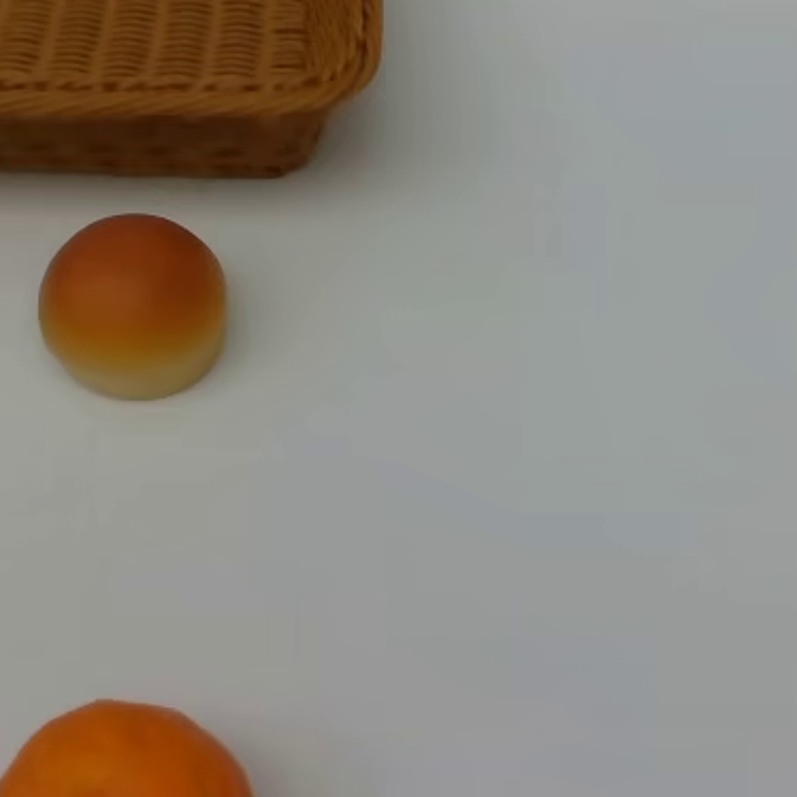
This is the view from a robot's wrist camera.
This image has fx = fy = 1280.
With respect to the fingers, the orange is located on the left.
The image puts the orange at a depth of 329mm.
